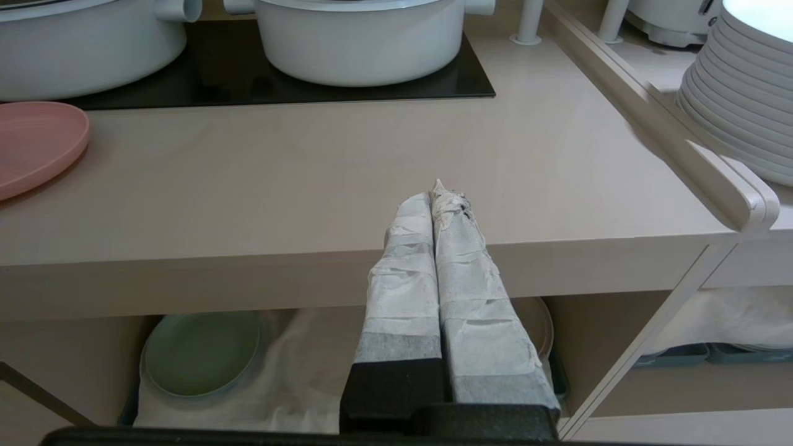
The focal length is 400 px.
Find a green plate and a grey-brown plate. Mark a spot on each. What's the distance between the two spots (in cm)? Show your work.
Green plate: at (201, 353), depth ≈ 69.9 cm
Grey-brown plate: at (539, 323), depth ≈ 70.4 cm
Gap across the image ≈ 60.0 cm
Depth gap = 70.4 - 69.9 = 0.5 cm
Total distance = sqrt(gap across the image^2 + depth gap^2) = sqrt(60.0^2 + 0.5^2) = 60.0 cm
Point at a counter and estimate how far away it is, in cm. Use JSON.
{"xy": [310, 174], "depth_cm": 40.8}
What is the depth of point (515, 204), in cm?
37.0
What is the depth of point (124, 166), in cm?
42.5
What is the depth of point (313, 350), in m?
0.72
